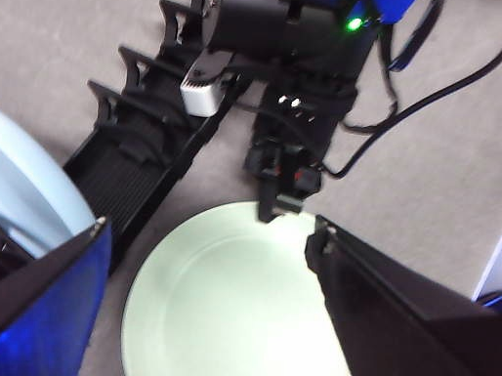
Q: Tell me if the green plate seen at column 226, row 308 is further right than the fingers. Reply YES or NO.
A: YES.
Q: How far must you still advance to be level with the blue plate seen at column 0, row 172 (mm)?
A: 263 millimetres.
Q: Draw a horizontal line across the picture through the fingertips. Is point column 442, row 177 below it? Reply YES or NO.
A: NO.
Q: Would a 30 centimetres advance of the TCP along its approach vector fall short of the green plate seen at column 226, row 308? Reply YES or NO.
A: NO.
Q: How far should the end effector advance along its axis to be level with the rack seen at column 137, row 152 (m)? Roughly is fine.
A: 0.32 metres.
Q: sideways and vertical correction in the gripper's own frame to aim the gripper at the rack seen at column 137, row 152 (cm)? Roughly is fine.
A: Left by 8 centimetres and down by 10 centimetres.
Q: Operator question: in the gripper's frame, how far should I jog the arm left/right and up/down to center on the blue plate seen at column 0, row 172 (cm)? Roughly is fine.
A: Left by 20 centimetres and down by 10 centimetres.
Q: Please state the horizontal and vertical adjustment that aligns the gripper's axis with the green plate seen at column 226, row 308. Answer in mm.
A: Right by 12 millimetres and down by 198 millimetres.
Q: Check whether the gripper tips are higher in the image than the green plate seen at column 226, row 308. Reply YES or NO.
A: YES.
